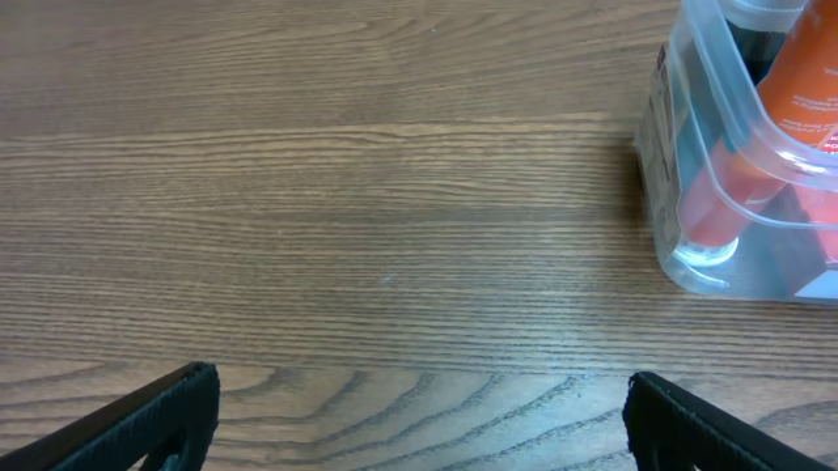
forward reach from fingertips to the orange tube at (x=799, y=87) (inches): 2.5
the orange tube at (x=799, y=87) lateral displacement relative to the gripper (inches; count left as positive): -4.5
Cam-frame gripper up/down to face the orange tube at (x=799, y=87): up
